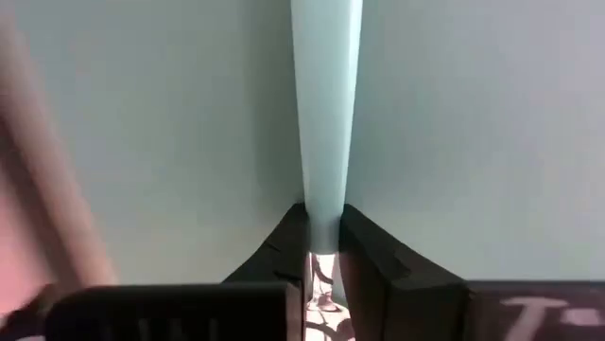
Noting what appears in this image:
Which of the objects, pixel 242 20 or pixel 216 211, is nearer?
pixel 242 20

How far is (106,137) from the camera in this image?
3.56 inches

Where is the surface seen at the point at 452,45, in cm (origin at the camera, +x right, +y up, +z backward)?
(4.3, 3.4, -8.6)

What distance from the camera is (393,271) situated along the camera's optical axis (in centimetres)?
6.4

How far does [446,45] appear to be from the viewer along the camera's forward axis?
0.281ft

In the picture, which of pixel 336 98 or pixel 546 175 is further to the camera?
pixel 546 175

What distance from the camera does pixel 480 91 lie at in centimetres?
9.1

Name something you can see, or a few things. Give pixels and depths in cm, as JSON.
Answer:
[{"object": "teal-handled spoon", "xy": [325, 104], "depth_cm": 7.7}]

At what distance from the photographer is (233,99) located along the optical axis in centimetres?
8.8

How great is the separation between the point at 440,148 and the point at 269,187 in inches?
2.18

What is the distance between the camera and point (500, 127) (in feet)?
0.311

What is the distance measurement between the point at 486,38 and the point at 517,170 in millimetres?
44

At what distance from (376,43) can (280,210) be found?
0.059 metres

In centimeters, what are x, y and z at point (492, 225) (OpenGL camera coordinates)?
(6.7, -2.0, -10.7)

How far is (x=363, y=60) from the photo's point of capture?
86 mm

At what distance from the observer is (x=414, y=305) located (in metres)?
0.054

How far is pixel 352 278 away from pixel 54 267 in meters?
0.101
